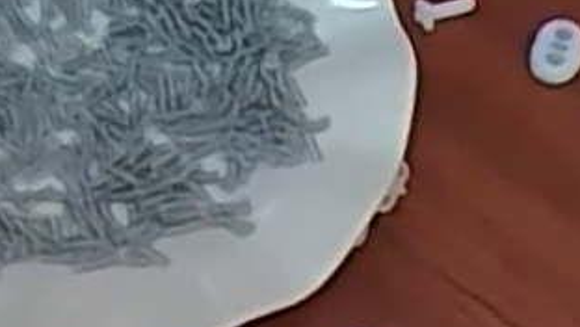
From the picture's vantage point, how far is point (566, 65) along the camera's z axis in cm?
43.1

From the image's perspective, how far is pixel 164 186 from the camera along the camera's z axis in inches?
15.49

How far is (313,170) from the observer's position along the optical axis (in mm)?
391

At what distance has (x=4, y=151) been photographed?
1.304 feet

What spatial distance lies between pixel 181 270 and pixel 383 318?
2.26 inches

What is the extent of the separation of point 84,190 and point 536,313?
0.13 metres

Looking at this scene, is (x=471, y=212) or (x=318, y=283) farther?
(x=471, y=212)

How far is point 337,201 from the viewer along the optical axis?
1.252 feet

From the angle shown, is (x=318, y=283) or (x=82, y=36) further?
(x=82, y=36)

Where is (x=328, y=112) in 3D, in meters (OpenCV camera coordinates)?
(0.011, -0.015, 0.402)

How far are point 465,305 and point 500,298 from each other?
0.41 inches

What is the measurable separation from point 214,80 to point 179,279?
7.0cm

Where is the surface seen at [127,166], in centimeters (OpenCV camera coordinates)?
(-4.8, 0.1, 39.6)

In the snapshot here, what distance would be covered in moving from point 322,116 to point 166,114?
0.154ft

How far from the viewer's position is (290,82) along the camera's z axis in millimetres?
411

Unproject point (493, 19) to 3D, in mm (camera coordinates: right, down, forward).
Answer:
(64, -46, 441)

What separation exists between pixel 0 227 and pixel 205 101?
7.3cm

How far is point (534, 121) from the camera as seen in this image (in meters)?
0.42

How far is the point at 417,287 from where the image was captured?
1.279ft

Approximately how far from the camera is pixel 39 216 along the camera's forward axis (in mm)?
390

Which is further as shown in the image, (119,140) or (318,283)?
(119,140)
